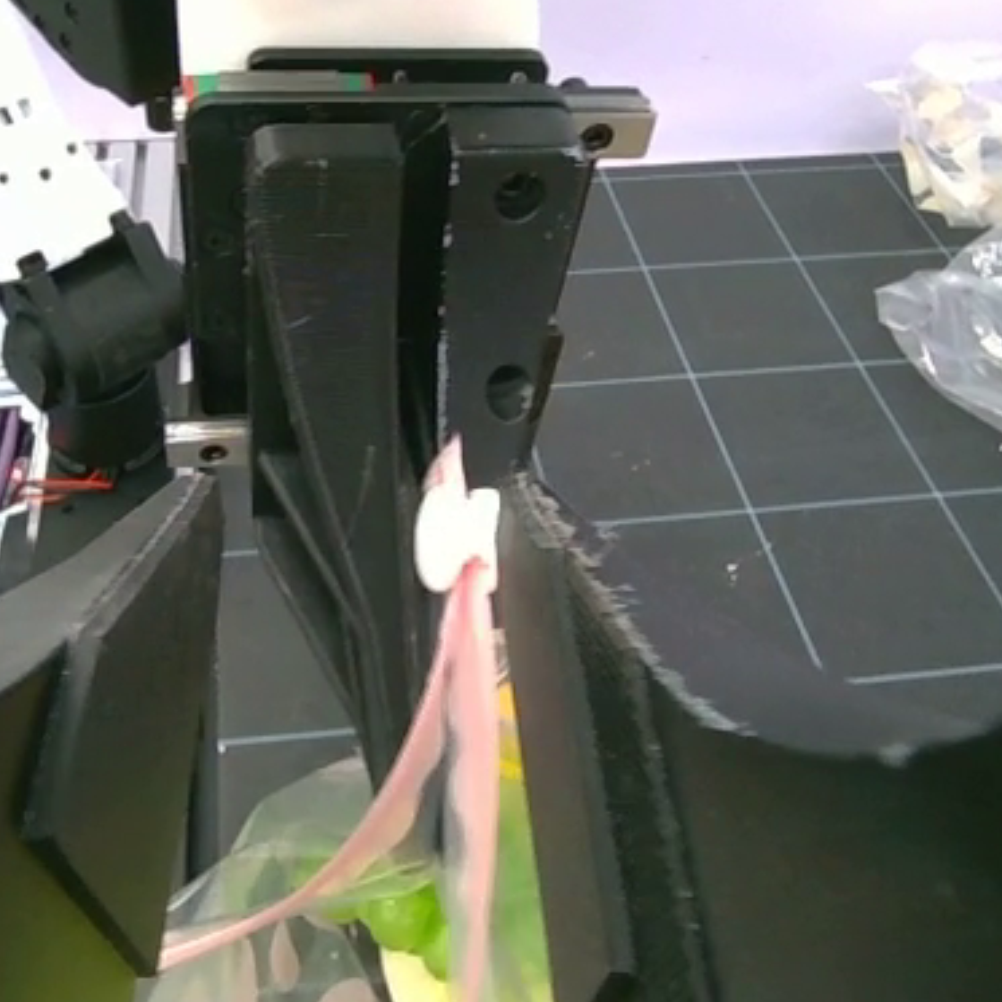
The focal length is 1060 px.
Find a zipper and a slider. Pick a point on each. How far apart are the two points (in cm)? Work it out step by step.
Zipper: pixel (476, 769), depth ~ 15.9 cm
Slider: pixel (458, 533), depth ~ 16.9 cm
Gap across the image ~ 3.4 cm
Depth gap = 16.9 - 15.9 = 1.0 cm
Distance = sqrt(gap across the image**2 + depth gap**2) = sqrt(3.4**2 + 1.0**2) = 3.5 cm
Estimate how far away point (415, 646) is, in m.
0.17
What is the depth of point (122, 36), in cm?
26.1
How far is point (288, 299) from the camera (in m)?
0.16
